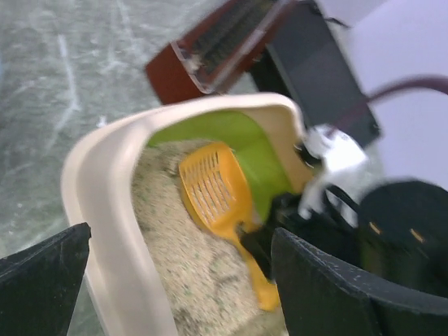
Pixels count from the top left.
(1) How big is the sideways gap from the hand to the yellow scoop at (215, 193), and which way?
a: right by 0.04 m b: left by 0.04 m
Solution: a: right by 0.04 m
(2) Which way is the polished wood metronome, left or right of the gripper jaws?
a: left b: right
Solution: b: right
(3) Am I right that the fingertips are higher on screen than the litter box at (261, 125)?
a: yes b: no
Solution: b: no
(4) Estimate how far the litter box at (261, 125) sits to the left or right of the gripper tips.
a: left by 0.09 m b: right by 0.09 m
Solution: b: right by 0.09 m
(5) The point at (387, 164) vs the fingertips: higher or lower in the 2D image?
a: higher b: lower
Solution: a: higher
